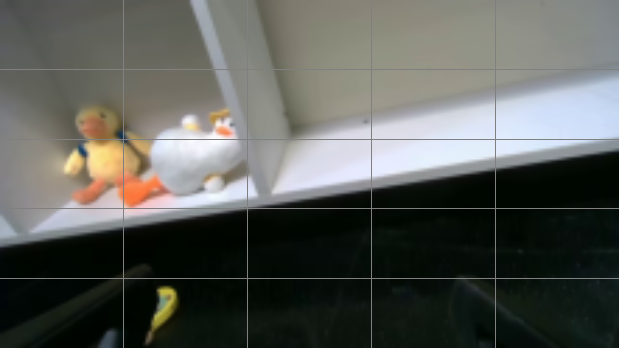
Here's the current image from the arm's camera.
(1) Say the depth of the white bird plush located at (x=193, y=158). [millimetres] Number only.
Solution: 341
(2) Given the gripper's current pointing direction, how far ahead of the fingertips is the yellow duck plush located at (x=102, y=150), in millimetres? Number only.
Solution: 317
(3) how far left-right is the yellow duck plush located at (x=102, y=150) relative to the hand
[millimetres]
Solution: 287 left
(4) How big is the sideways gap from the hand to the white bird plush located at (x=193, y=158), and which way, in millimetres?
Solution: 127 left
